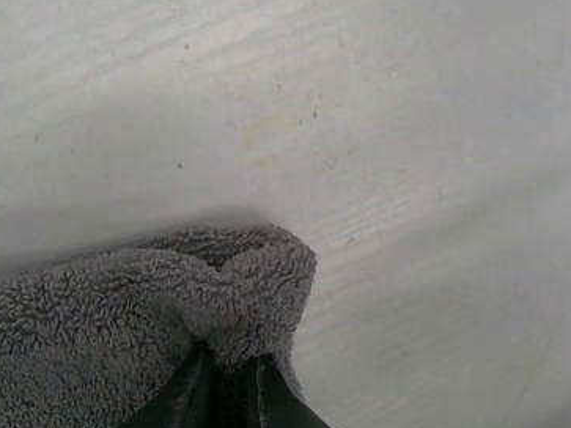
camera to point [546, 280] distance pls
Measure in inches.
6.8 inches

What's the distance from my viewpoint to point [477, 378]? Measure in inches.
6.8 inches

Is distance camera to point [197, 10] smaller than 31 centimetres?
Yes

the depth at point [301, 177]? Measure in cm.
15.4 centimetres

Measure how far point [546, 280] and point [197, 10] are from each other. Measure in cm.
11.8 centimetres

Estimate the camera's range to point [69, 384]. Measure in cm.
13.8 centimetres

